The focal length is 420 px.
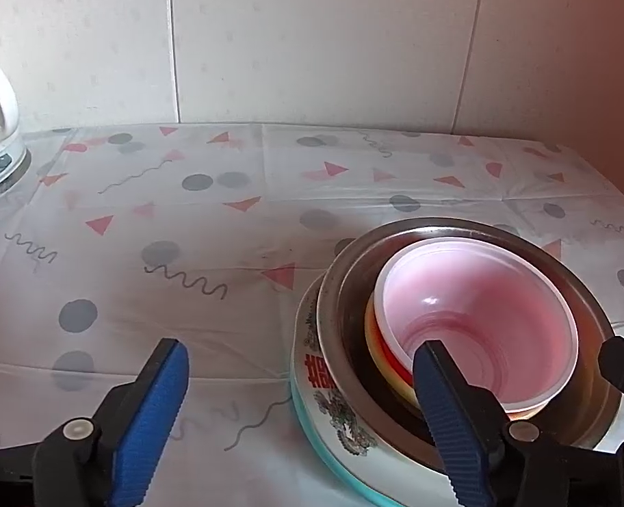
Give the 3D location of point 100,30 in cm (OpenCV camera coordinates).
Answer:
(-25.0, -26.3, 40.2)

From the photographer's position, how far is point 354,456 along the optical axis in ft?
0.587

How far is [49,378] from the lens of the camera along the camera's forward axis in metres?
0.224

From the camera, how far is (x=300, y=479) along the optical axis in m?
0.200

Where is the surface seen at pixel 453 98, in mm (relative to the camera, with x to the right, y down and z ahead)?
(207, -222, 554)

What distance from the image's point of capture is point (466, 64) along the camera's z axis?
0.521 metres

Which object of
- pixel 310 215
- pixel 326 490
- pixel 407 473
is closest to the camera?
pixel 407 473

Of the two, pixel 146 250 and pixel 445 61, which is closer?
pixel 146 250

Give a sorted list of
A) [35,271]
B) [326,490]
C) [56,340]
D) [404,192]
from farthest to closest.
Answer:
[404,192] → [35,271] → [56,340] → [326,490]

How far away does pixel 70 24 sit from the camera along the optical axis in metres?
0.385

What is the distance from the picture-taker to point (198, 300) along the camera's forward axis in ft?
0.947

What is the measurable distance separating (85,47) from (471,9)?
498 mm

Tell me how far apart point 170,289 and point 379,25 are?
40.3cm

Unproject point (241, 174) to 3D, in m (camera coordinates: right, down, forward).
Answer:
(-0.071, -0.079, 0.413)

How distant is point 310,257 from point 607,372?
235 millimetres

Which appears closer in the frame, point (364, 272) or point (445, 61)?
point (364, 272)

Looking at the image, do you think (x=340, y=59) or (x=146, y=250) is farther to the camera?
(x=340, y=59)

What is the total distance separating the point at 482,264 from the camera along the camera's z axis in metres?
0.244

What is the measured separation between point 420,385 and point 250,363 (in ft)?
0.528

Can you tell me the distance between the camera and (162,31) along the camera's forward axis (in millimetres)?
424

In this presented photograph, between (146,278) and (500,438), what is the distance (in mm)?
278

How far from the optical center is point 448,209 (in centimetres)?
39.6

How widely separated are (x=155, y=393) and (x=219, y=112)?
1.568ft
